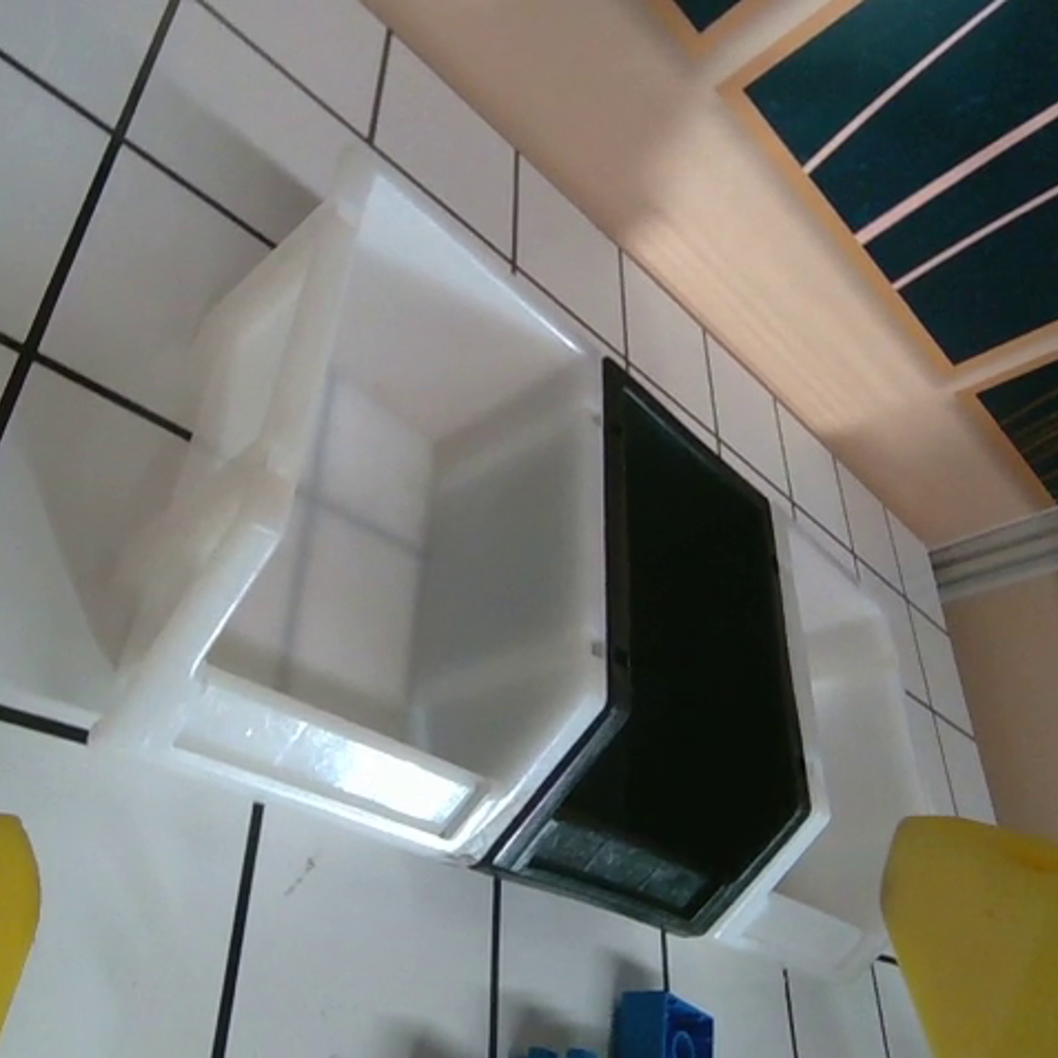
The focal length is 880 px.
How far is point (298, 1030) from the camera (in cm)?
23.5
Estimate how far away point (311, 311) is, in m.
0.22
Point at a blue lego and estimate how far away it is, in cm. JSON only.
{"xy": [666, 1032], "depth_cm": 31.3}
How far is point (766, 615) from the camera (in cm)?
36.0
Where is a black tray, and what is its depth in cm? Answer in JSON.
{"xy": [693, 666], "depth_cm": 37.4}
